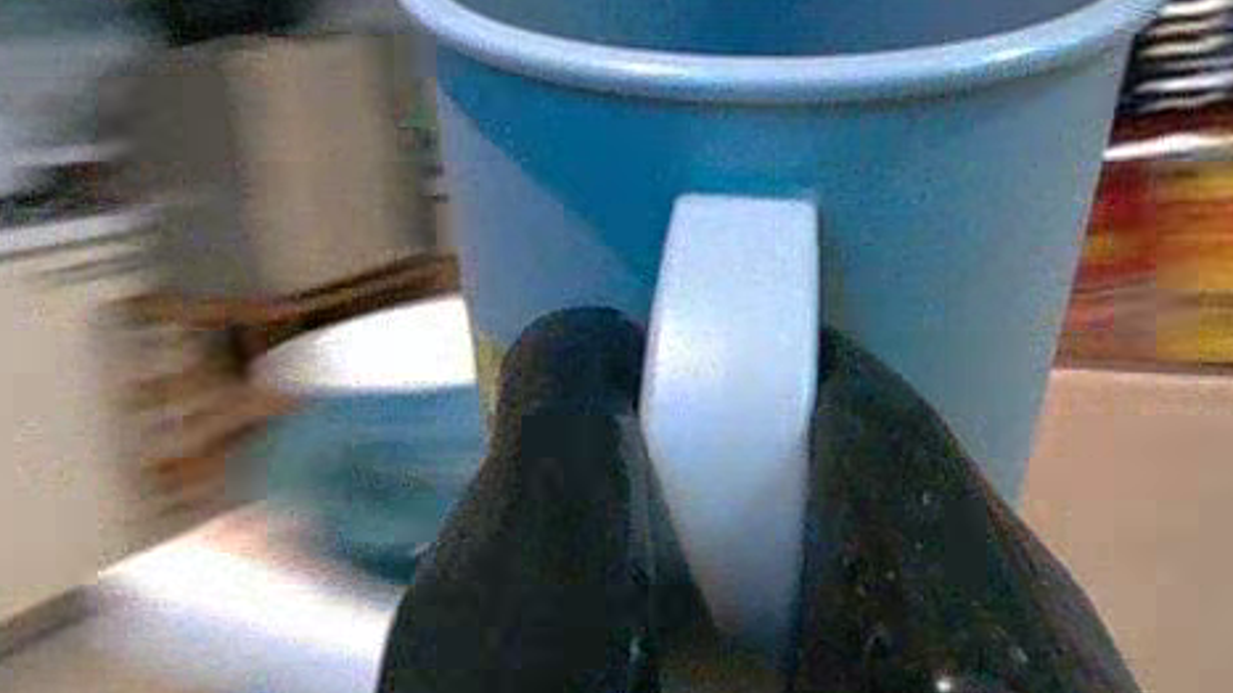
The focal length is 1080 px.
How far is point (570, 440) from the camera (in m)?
0.069
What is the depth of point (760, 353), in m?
0.075
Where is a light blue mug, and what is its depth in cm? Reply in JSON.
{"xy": [760, 104], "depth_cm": 8.7}
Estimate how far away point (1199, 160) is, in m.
0.490
